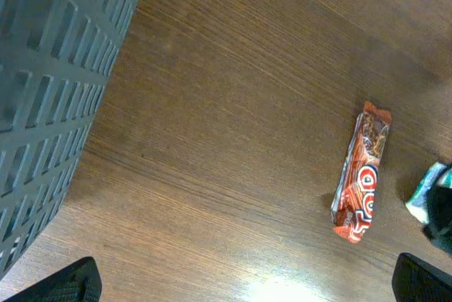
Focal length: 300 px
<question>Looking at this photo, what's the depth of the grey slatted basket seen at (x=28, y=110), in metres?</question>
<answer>0.141 m</answer>
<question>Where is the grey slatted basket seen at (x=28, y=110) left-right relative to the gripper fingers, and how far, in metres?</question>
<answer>Left: 0.104 m</answer>
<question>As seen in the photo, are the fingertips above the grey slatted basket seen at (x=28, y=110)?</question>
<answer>No</answer>
